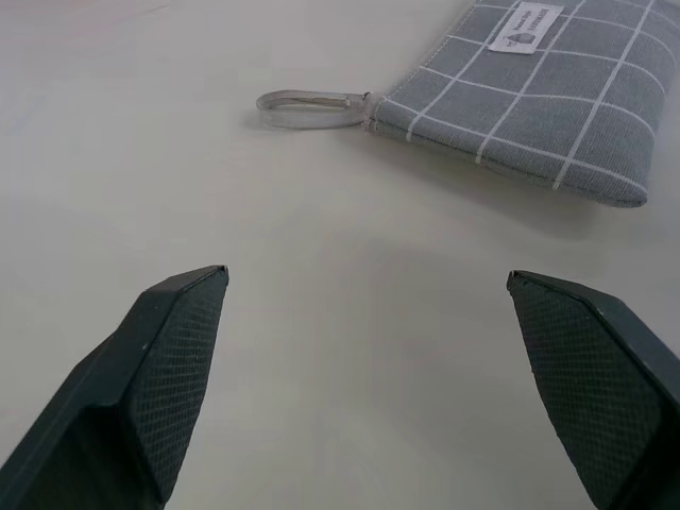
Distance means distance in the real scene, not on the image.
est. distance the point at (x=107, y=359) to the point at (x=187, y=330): 16 millimeters.
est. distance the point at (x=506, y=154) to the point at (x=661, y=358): 139 millimeters.
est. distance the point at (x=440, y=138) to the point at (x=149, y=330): 168 millimeters.
